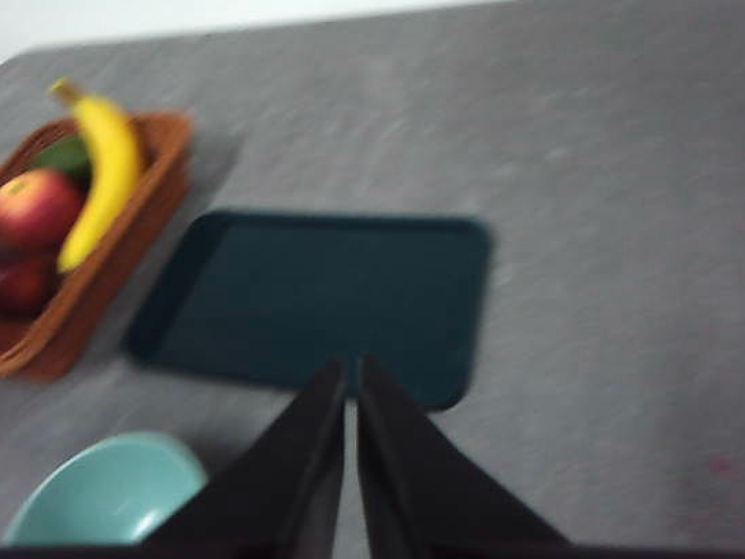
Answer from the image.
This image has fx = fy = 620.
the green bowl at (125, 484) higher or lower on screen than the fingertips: Lower.
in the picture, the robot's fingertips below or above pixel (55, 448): Above.
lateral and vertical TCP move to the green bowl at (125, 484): 13.3 cm left; 20.3 cm down.
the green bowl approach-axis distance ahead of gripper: 18.5 cm.
